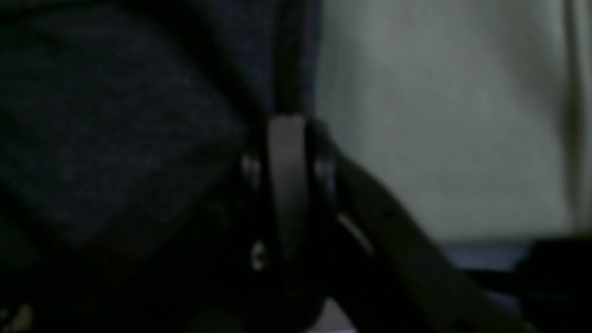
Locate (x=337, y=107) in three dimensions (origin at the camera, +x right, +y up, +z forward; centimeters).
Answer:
(1.3, 1.8, 12.8)

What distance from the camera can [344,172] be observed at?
0.094 metres

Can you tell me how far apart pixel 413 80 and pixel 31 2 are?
12.0cm

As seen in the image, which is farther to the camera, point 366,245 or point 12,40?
point 12,40

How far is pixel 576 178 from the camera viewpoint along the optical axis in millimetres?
120

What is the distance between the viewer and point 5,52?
0.425 feet

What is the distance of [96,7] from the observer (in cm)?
13.1

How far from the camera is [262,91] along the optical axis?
12.2 cm

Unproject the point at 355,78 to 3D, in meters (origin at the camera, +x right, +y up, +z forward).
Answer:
(0.018, 0.027, 0.129)

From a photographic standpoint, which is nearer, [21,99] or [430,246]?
[430,246]

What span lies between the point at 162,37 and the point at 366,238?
9.2cm

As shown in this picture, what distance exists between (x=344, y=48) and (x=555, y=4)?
0.065 metres

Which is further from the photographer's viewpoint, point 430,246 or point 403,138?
point 403,138

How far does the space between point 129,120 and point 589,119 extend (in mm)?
135

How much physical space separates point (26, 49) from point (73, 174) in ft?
0.139

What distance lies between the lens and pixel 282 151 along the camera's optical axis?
0.337ft

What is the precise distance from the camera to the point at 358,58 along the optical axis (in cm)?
13.0

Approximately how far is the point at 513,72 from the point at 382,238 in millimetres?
83

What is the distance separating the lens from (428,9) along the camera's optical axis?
0.431 feet

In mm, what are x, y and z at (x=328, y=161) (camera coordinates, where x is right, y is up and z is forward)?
(7, 1, 97)

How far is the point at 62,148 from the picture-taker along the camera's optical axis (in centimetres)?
12.4
